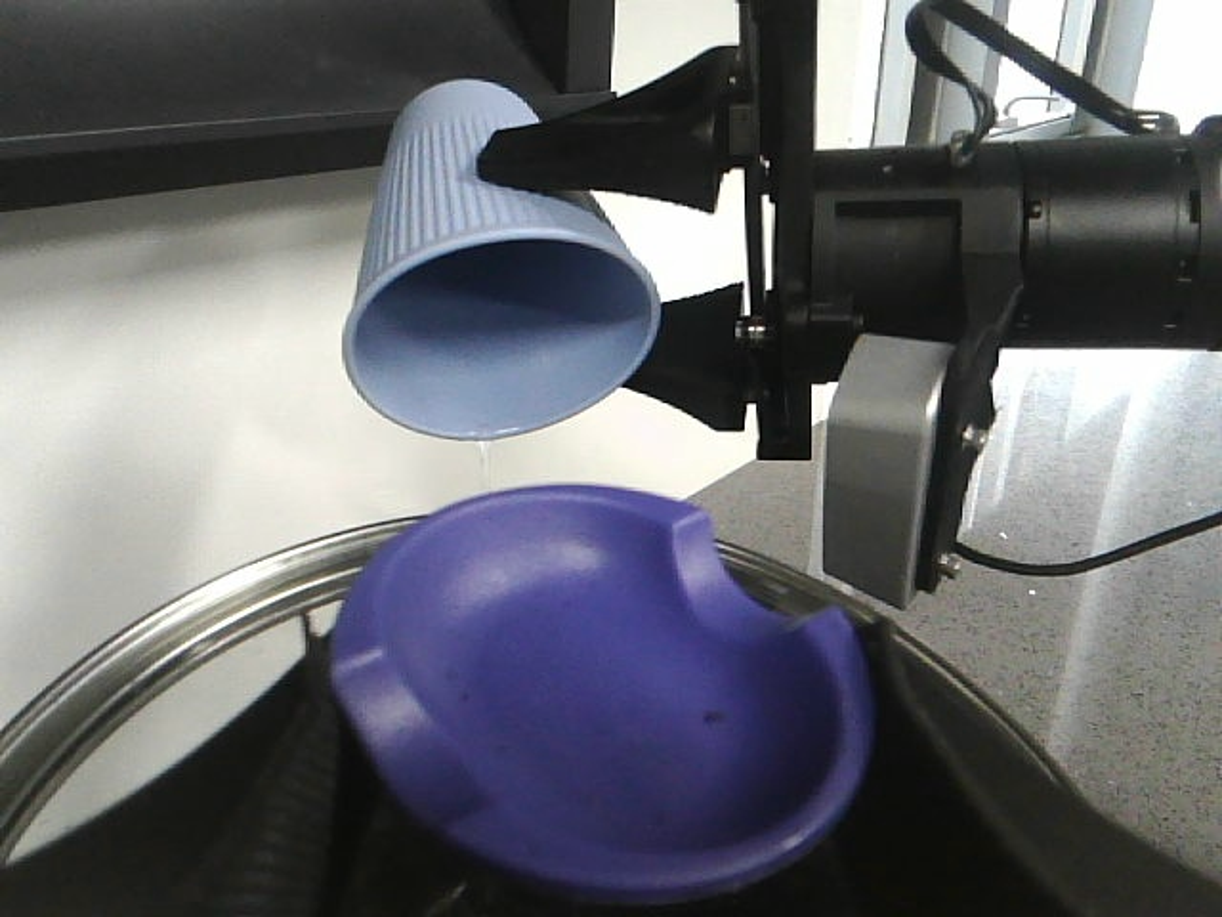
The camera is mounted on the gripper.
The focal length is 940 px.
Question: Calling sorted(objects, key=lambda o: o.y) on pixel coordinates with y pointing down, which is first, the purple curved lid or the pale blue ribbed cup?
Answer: The pale blue ribbed cup

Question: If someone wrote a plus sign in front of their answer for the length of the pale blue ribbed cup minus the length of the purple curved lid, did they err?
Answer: No

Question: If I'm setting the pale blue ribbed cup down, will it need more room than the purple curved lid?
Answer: Yes

